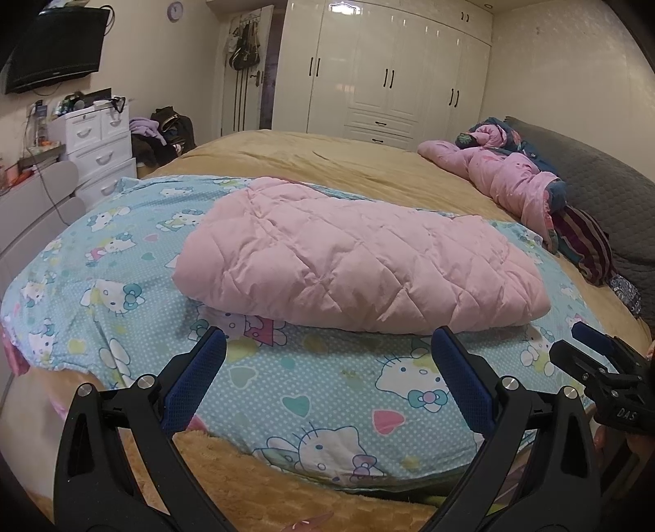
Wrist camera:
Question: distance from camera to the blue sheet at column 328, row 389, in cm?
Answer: Estimated at 23.8 centimetres.

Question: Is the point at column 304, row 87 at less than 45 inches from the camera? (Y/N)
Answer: N.

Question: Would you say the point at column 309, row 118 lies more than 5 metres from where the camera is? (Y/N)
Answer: N.

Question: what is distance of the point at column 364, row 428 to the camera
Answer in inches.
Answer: The depth is 8.2 inches.

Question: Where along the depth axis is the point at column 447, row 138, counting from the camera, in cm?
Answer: It's 241.6 centimetres away.

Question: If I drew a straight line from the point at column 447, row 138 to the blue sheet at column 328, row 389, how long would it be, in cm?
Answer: Around 300.8 centimetres.

